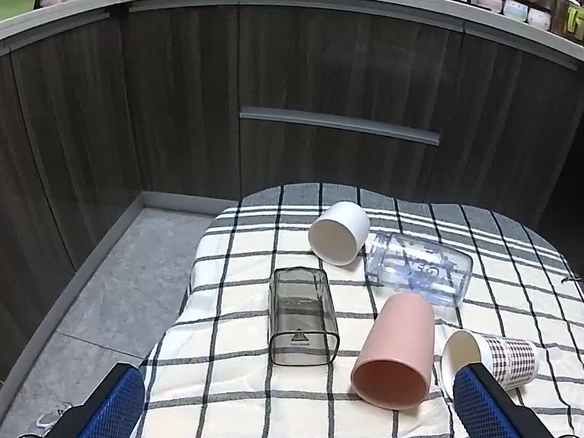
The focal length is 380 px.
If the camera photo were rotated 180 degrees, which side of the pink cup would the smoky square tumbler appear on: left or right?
Right
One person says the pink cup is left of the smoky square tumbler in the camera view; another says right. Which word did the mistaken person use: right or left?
Left
